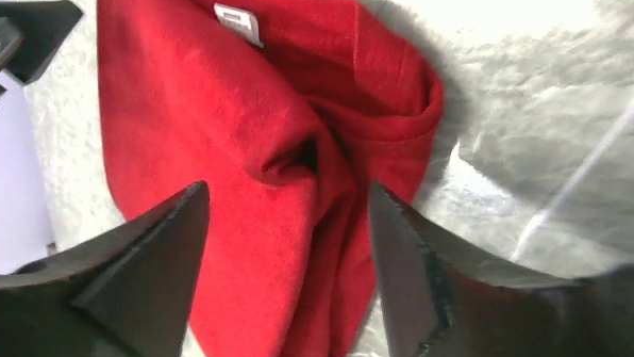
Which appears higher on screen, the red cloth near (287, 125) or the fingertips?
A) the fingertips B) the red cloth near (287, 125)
B) the red cloth near (287, 125)
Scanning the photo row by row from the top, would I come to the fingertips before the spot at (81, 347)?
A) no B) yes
B) yes
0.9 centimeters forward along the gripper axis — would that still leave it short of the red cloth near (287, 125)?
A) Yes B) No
A) Yes
